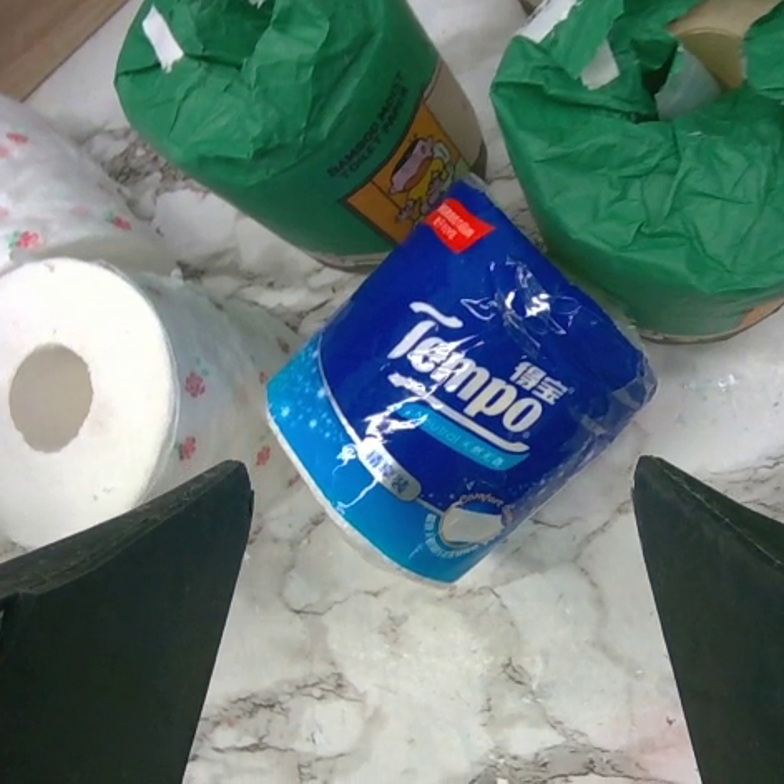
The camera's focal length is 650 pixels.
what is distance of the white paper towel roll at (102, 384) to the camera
9.0 inches
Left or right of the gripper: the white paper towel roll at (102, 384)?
Left
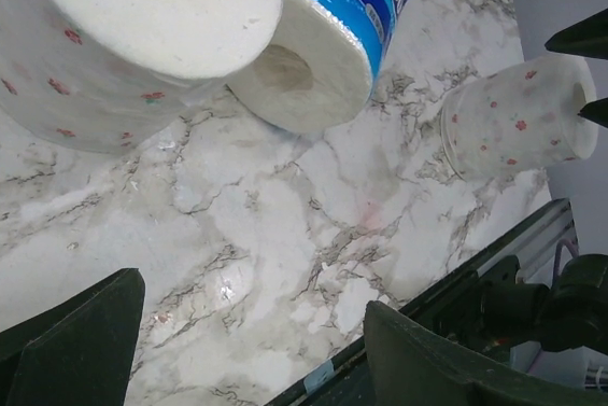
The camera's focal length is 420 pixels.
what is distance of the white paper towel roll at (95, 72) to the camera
6.0 inches
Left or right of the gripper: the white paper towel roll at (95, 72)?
Left
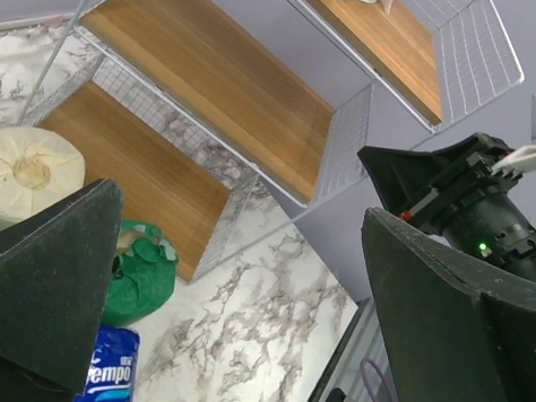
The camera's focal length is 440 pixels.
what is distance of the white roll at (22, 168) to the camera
17.4 inches
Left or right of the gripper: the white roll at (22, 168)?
Left
